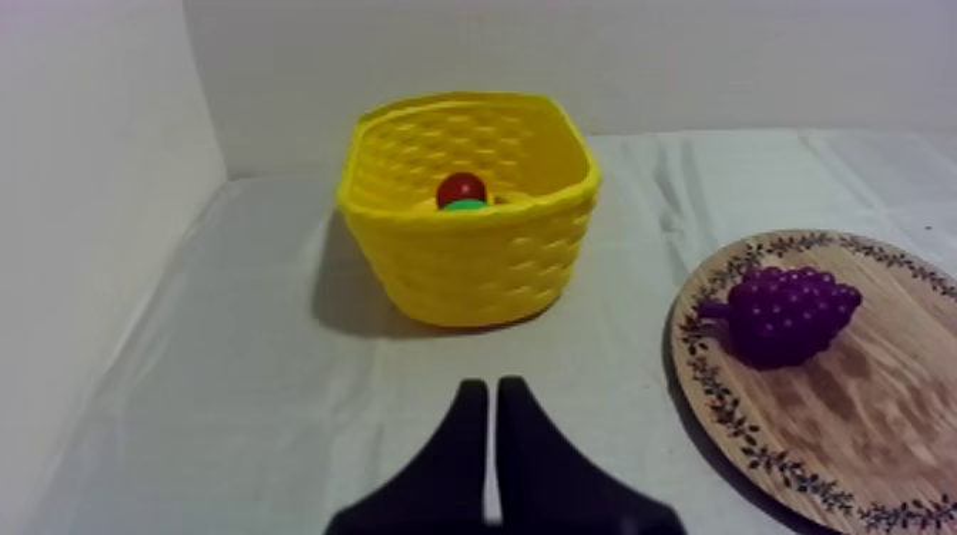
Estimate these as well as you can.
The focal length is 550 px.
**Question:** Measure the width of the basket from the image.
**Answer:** 0.176 m.

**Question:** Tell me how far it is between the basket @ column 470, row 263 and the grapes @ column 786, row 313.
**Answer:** 0.226 m.

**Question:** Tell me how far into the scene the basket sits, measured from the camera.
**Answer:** 0.379 m.

